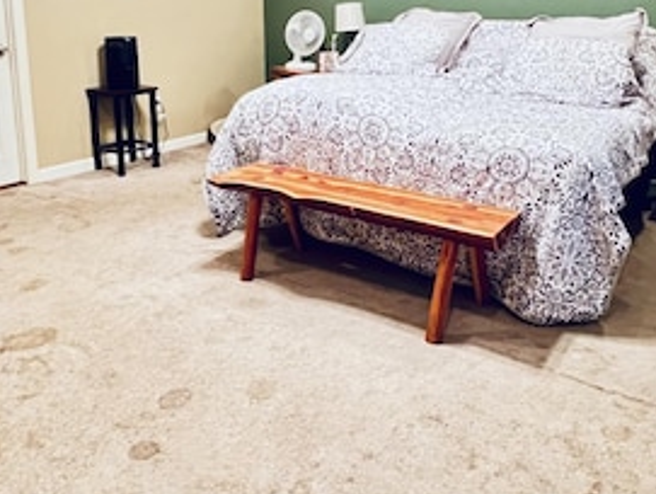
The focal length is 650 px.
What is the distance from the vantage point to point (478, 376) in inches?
83.6

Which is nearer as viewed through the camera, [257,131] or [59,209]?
[257,131]

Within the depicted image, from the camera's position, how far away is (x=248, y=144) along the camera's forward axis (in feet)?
9.85

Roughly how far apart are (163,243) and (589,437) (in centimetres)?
208

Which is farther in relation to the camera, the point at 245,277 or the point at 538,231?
the point at 245,277

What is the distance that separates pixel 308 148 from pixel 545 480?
5.27ft

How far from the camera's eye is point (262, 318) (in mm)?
2509

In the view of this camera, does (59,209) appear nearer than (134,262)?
No

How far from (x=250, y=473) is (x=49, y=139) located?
3160 mm

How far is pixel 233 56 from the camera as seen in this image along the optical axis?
5128 mm

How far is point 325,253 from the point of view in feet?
10.1

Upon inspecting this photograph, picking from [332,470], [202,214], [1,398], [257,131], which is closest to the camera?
[332,470]

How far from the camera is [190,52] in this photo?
4802 mm

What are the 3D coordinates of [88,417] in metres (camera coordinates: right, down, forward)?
(-0.65, 0.44, 2.02)

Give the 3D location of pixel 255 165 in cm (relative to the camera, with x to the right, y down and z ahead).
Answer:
(-31, -38, 289)

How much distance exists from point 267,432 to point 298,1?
12.8ft

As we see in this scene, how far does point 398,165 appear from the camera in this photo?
2.57m

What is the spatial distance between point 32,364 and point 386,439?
3.83 ft

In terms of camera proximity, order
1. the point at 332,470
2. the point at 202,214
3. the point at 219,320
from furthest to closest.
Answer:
1. the point at 202,214
2. the point at 219,320
3. the point at 332,470

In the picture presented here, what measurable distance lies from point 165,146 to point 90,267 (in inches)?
82.4

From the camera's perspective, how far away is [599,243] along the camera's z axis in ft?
7.48

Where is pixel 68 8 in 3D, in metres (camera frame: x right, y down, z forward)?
(-1.62, -1.52, 4.04)

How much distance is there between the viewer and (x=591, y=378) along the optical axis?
2.09 metres
